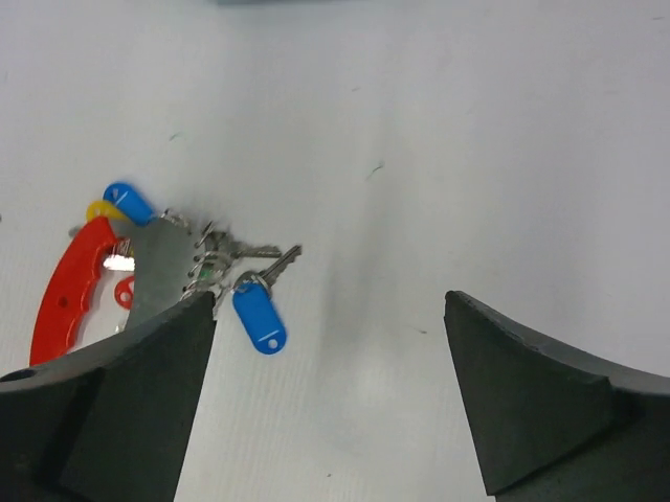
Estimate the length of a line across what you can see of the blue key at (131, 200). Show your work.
Real size: about 1.6 cm
Edge pixels: (122, 212), (138, 193)
Size in pixels = sqrt((138 - 122)^2 + (212 - 193)^2) = 25 px
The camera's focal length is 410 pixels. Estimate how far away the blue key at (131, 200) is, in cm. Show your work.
Depth = focal length * real size / size in pixels = 410 * 1.6 / 25 = 26.2 cm
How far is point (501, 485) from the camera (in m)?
0.10
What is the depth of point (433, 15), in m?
0.28
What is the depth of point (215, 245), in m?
0.26
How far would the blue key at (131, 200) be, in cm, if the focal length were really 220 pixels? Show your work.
Depth = focal length * real size / size in pixels = 220 * 1.6 / 25 = 14.1 cm
